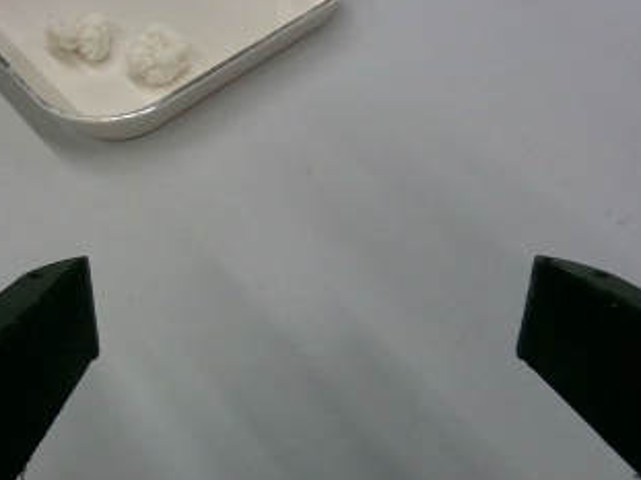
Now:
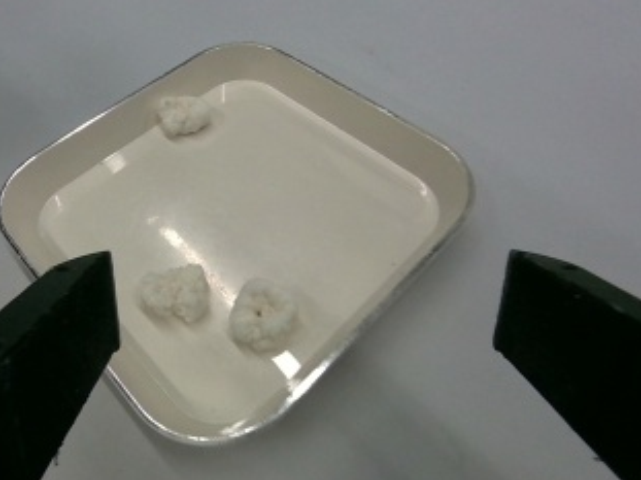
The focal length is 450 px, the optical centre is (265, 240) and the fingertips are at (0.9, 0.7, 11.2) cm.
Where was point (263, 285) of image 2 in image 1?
[159, 28]
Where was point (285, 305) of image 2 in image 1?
[176, 44]
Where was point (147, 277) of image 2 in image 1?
[55, 13]
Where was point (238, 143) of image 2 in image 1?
out of view
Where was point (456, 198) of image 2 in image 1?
out of view
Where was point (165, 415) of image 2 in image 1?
[58, 107]
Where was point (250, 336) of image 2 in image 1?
[143, 66]
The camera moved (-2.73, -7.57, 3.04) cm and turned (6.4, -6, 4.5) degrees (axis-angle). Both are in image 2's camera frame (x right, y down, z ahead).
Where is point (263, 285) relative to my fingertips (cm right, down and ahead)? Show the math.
In image 1: (159, 28)
Lens distortion: small
Corrected for the turn = (159, 28) rotated by (-6.4, 6, -4.5) degrees = (198, 97)
Disparity in y = 97 - 285 = -188 px
Pixels from centre = 97 - 240 = -143 px
Depth = (focal length * move down - pixels from centre * move ahead) / disparity = (450 * (-7.57) - (-143) * 3.04) / (-188) = (-3406.5 - (-434.72)) / (-188) = -2971.78 / (-188) = 15.8 cm
Right of the camera = (x - centre x) * depth / focal length = (263 - 265) * 15.8 / 450 = -0.1 cm
Down from the camera = (y - centre y) * depth / focal length = (285 - 240) * 15.8 / 450 = 1.6 cm
Offset = (right, down, depth) - fingertips = (-0.1, 1.6, 15.8) - (0.9, 0.7, 11.2) = (-1.0, 0.9, 4.6) cm
Would closing now pinch that exact spot? no
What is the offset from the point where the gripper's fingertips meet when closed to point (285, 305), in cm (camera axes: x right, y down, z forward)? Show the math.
In image 1: (176, 44)
Lens distortion: small
Corrected for the turn = (176, 44) rotated by (-6.4, 6, -4.5) degrees = (214, 109)
Disparity in y = 109 - 305 = -196 px
Pixels from centre = 109 - 240 = -131 px
Depth = (focal length * move down - pixels from centre * move ahead) / disparity = (450 * (-7.57) - (-131) * 3.04) / (-196) = (-3406.5 - (-398.24)) / (-196) = -3008.26 / (-196) = 15.3 cm
Right of the camera = (x - centre x) * depth / focal length = (285 - 265) * 15.3 / 450 = 0.7 cm
Down from the camera = (y - centre y) * depth / focal length = (305 - 240) * 15.3 / 450 = 2.2 cm
Offset = (right, down, depth) - fingertips = (0.7, 2.2, 15.3) - (0.9, 0.7, 11.2) = (-0.2, 1.5, 4.1) cm
Would closing now pinch that exact spot? no
